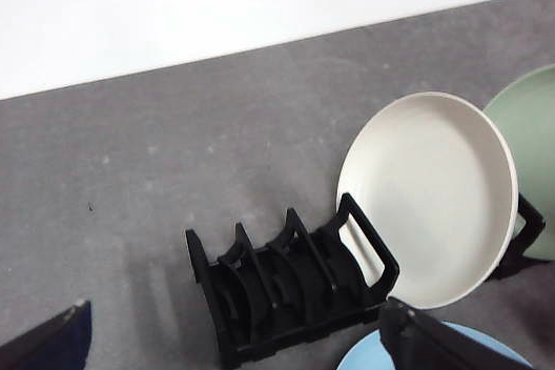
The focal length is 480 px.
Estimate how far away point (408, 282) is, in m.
0.464
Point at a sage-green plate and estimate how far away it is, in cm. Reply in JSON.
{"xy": [540, 144], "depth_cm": 51.3}
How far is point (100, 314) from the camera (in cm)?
50.4
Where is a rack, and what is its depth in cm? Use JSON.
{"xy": [287, 285], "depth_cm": 49.7}
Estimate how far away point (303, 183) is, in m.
0.619
